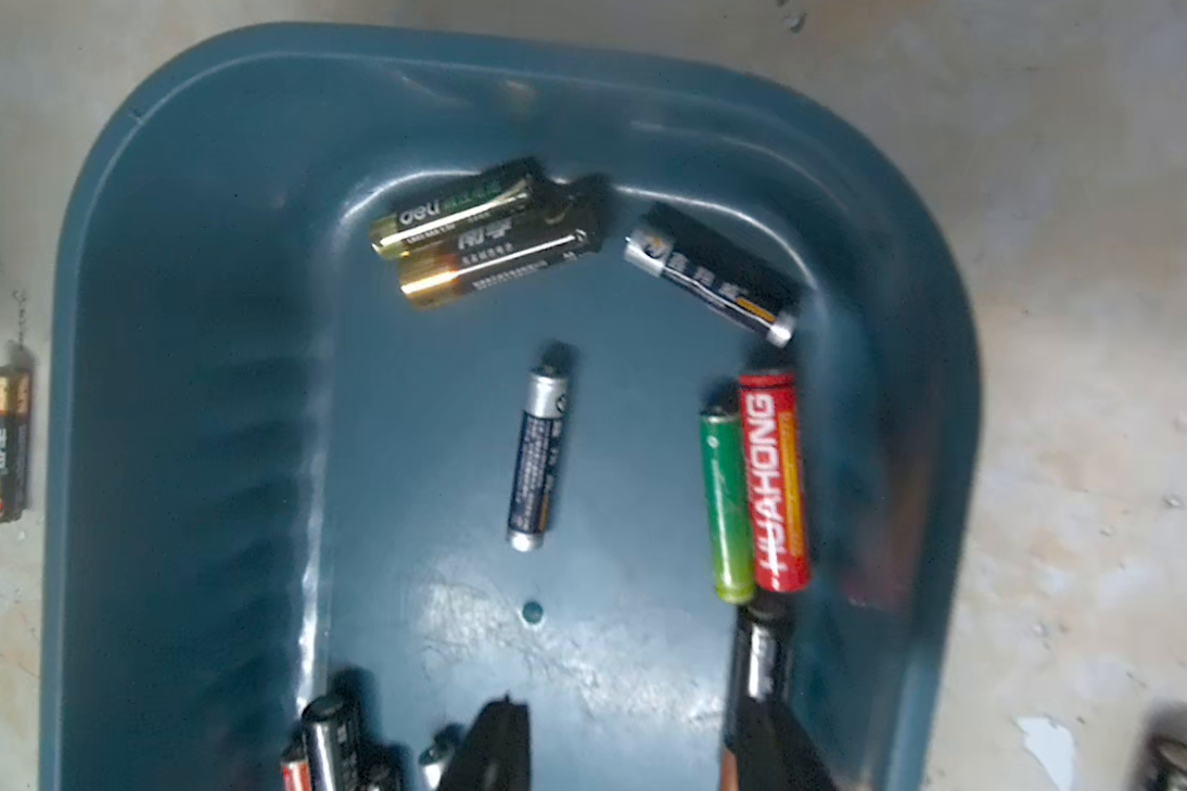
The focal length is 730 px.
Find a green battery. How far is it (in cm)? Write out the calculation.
Position in the image: (719, 419)
Edges: (717, 405), (738, 603)
Apparent span = sqrt((738 - 717)^2 + (603 - 405)^2) = 199 px
Real span ≈ 4.5 cm
Depth = focal length * real span / apparent span = 730 * 4.5 / 199 = 16.5 cm
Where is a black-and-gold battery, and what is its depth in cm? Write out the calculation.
Position in the image: (3, 451)
Edges: (1, 521), (8, 366)
Apparent span = sqrt((8 - 1)^2 + (521 - 366)^2) = 155 px
Real span ≈ 4.4 cm
Depth = focal length * real span / apparent span = 730 * 4.4 / 155 = 20.7 cm
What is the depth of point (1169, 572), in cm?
16.6
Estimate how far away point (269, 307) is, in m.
0.18
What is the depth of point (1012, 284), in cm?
16.6
